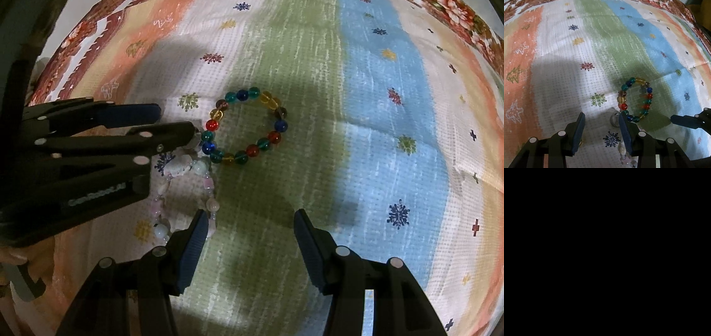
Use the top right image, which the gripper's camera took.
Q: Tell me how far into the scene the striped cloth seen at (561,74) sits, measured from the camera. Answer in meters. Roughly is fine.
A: Roughly 0.14 m.
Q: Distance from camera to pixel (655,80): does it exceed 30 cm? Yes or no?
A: no
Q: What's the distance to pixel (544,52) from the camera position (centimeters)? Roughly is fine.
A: Somewhere near 15 cm.
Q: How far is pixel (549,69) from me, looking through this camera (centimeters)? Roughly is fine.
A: I'd estimate 14 cm.
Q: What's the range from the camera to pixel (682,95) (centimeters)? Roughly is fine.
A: The camera is 17 cm from pixel (682,95).
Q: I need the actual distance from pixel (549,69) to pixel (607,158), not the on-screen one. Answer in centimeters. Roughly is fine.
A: That's roughly 16 cm.
